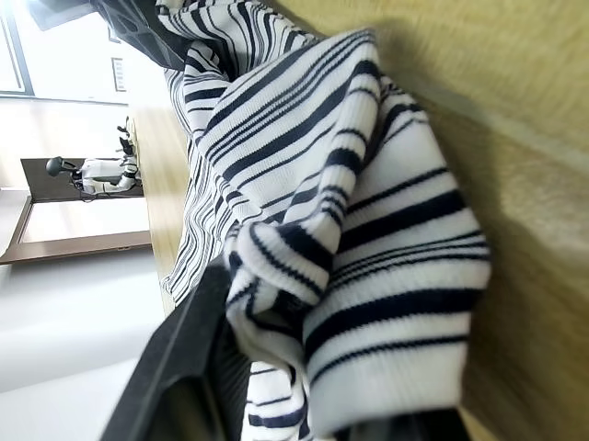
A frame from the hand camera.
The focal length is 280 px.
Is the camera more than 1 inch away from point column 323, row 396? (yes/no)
yes

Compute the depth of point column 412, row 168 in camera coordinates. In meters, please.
It's roughly 0.063 meters from the lens.

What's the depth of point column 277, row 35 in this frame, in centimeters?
10.6 centimeters or so.

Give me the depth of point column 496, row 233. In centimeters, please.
It's roughly 6.4 centimeters from the lens.

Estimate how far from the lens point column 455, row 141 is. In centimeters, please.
6.7 centimeters.

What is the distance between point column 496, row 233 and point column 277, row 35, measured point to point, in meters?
roughly 0.102 meters

